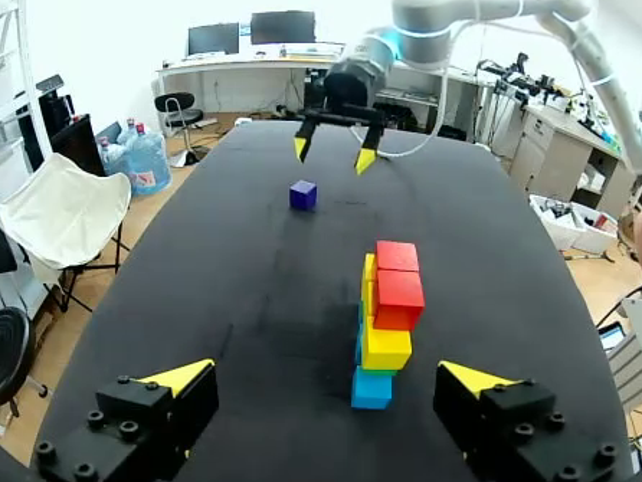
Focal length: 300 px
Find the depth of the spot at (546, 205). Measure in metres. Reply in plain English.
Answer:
The range from the camera to the spot at (546, 205) is 1.636 metres.
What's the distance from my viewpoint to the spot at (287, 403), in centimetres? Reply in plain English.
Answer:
The camera is separated from the spot at (287, 403) by 24.2 centimetres.
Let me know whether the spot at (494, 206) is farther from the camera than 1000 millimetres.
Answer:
No
